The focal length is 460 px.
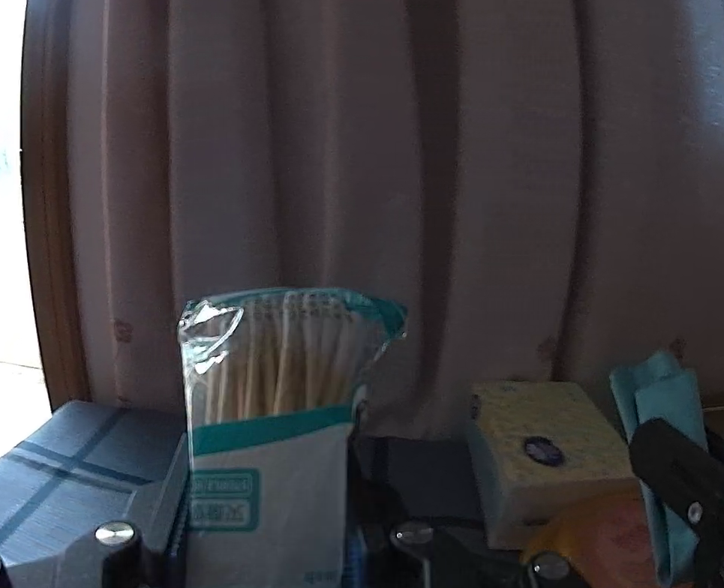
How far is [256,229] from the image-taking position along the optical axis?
30.1 cm

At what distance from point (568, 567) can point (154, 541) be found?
0.076m

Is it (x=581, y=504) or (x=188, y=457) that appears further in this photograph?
(x=581, y=504)

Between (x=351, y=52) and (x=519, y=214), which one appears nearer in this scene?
(x=351, y=52)

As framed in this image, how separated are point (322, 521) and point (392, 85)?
25.3 cm

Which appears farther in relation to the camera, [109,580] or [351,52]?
[351,52]

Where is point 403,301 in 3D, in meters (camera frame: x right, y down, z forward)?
(0.028, 0.005, 0.315)

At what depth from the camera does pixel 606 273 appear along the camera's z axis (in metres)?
0.310

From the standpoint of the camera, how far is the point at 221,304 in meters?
0.127

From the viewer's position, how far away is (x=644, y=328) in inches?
12.58

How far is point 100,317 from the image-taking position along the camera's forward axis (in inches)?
14.35

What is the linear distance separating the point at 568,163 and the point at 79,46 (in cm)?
40.4

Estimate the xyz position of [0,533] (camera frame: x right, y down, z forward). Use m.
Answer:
(-0.201, 0.137, 0.175)

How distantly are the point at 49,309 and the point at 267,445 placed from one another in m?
0.394

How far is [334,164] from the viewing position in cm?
26.2

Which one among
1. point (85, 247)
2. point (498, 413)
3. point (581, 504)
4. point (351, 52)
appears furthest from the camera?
point (85, 247)

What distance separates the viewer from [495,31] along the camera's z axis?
0.257 m

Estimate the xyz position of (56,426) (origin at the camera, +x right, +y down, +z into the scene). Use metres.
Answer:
(-0.239, 0.104, 0.295)

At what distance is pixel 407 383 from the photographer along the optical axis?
342 millimetres

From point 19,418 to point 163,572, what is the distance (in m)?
2.043

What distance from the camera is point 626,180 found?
28.8 cm

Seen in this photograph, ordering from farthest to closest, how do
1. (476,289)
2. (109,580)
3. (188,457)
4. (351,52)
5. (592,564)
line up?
(476,289)
(351,52)
(592,564)
(188,457)
(109,580)

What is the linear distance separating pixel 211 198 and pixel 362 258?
105mm
